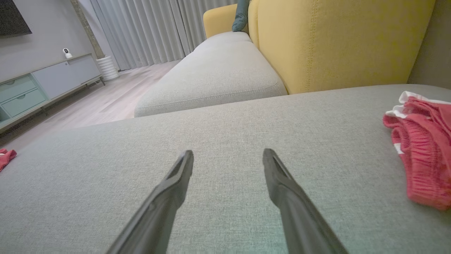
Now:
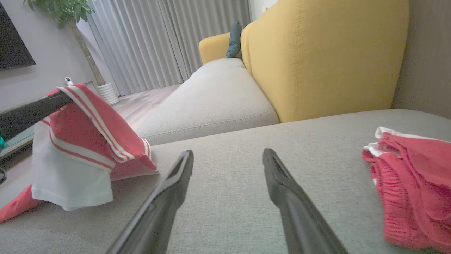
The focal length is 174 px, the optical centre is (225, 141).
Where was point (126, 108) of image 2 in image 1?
[126, 83]
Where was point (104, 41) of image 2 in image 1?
[103, 11]
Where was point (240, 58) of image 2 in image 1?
[246, 32]
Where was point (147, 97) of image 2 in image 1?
[148, 72]
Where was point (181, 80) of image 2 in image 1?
[184, 55]
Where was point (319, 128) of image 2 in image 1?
[334, 97]
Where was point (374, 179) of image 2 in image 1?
[395, 144]
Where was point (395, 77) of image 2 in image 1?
[415, 50]
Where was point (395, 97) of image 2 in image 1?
[412, 72]
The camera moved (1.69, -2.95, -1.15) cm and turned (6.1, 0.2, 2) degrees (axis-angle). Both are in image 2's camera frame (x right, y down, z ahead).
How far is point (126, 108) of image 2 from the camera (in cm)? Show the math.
Match in image 1: (126, 83)
Lens distortion: small
Without the rotation = (126, 83) rotated by (-6.1, -0.2, -2) degrees = (126, 106)
Parallax in y = 106 - 108 = -2 px, too small to triangulate
Estimated depth ≈ 264.9 cm
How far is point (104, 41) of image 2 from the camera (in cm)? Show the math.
Match in image 1: (103, 11)
Lens distortion: too large to triangulate
Estimated depth ≈ 333.1 cm
